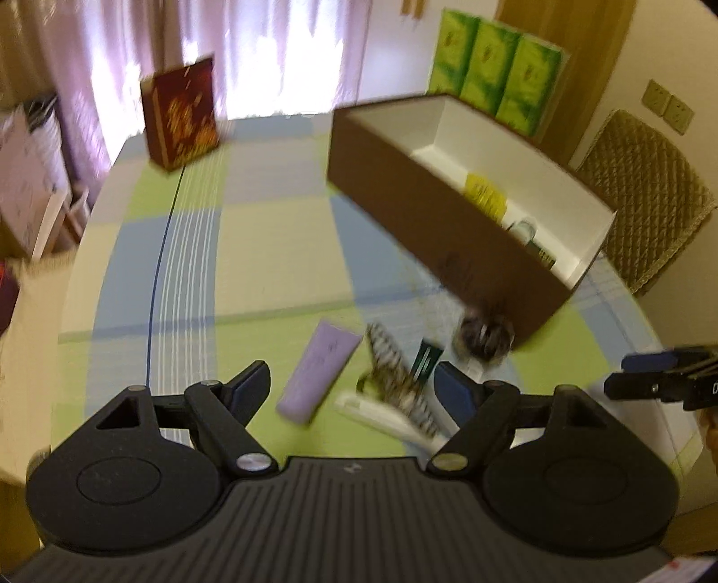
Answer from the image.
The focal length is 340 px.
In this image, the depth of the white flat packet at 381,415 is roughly 26.2 cm.
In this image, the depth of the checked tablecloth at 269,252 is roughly 37.4 cm.
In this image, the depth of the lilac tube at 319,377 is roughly 27.1 cm.
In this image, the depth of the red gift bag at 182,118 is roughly 39.1 cm.
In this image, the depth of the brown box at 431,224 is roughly 34.5 cm.
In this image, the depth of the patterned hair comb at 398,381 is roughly 26.9 cm.
